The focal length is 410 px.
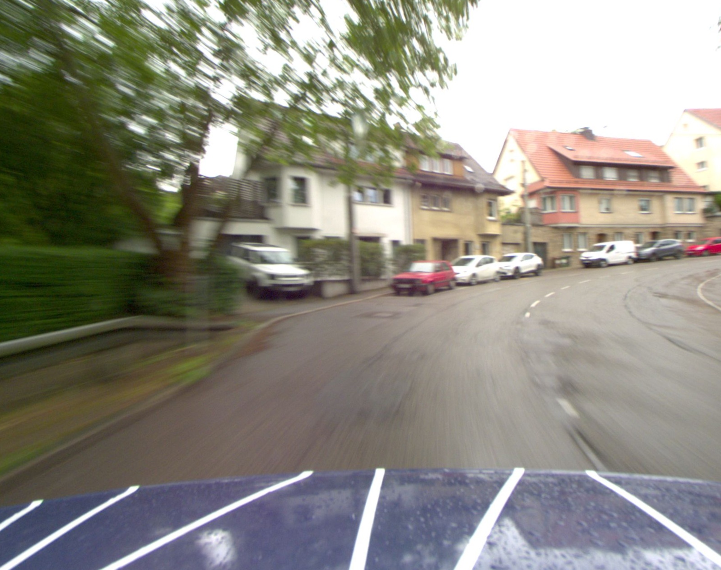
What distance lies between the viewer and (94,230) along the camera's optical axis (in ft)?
47.9

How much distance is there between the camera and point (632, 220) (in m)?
34.1

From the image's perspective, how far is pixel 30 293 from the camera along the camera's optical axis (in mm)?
8412

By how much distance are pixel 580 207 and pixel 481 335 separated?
1153 inches

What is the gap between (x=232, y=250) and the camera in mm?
19526

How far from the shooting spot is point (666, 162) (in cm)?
3570

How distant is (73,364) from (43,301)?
3685 millimetres

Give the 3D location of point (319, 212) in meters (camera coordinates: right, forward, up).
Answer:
(-2.03, 21.28, 3.78)

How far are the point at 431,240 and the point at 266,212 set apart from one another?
10493mm

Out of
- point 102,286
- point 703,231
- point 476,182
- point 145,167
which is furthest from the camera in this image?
point 703,231

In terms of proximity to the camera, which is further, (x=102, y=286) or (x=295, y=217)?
(x=295, y=217)

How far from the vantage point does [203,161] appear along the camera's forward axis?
924cm

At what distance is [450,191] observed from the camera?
86.1 ft

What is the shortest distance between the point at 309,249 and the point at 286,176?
4.96m

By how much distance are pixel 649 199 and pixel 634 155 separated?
488cm

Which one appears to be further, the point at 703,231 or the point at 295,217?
the point at 703,231

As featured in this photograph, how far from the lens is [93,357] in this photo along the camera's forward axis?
187 inches

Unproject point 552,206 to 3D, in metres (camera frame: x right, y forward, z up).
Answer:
(15.76, 32.50, 6.40)

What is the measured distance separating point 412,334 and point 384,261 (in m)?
14.9

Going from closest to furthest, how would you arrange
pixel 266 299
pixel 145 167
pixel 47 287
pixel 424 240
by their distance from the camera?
1. pixel 47 287
2. pixel 266 299
3. pixel 145 167
4. pixel 424 240

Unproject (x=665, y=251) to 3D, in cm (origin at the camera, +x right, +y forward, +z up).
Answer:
(2394, 3079, 259)

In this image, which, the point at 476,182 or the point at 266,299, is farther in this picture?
the point at 476,182

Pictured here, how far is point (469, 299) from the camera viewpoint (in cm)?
1514
